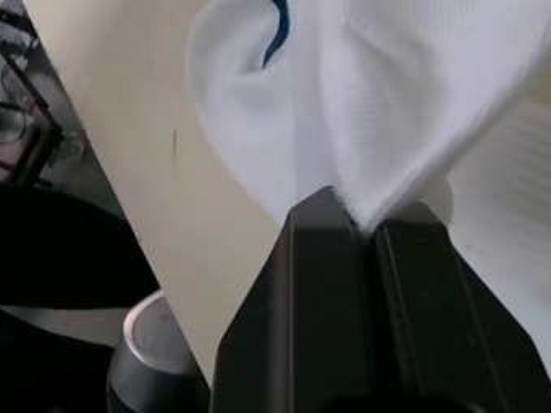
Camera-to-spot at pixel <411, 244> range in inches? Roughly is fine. 3
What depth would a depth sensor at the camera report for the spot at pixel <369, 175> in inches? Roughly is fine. 3
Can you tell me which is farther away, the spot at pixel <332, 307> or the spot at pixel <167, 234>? spot at pixel <167, 234>
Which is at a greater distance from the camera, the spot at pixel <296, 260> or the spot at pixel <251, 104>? spot at pixel <251, 104>
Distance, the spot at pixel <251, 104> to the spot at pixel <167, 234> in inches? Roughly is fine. 3
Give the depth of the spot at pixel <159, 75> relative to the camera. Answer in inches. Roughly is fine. 12
